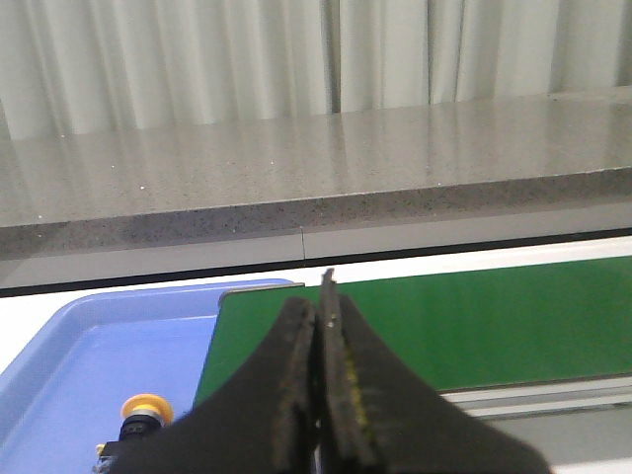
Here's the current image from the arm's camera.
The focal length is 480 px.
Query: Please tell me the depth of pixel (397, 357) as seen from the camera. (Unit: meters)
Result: It's about 0.086 meters away.
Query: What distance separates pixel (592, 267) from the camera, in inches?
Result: That's 17.4 inches.
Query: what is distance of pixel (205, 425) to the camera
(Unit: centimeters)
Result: Its depth is about 6.6 centimeters.
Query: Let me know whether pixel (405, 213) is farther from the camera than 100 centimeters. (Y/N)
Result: N.
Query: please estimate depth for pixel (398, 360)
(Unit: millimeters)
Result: Its depth is about 85 millimeters.
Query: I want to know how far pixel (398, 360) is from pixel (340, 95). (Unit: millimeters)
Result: About 1082 millimeters, straight-line.
